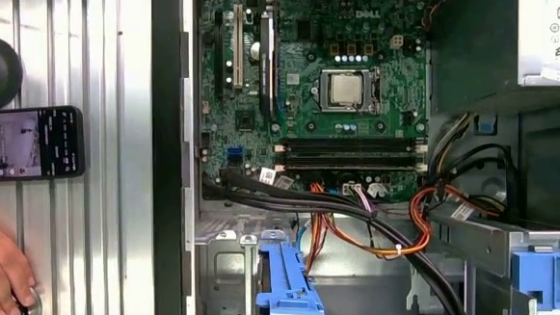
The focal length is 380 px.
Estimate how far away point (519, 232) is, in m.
0.269
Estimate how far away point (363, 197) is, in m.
0.372
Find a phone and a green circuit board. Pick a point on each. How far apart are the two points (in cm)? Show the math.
Phone: at (35, 144), depth ≈ 41.9 cm
Green circuit board: at (340, 33), depth ≈ 40.7 cm
Gap in the image plane ≈ 35.6 cm
Depth gap = 41.9 − 40.7 = 1.2 cm
Straight-line distance = √(gap in the image plane² + depth gap²) = √(35.6² + 1.2²) = 35.6 cm
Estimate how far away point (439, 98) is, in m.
0.400
